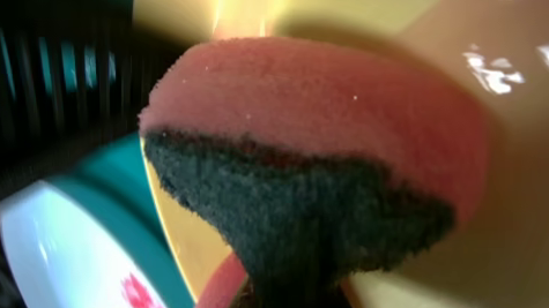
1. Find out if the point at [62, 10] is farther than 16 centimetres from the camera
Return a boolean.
false
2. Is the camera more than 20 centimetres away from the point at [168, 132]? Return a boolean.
false
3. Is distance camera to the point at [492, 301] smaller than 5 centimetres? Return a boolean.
false
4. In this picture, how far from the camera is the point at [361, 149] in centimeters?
8
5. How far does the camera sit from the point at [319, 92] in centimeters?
8
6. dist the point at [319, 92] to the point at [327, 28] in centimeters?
2
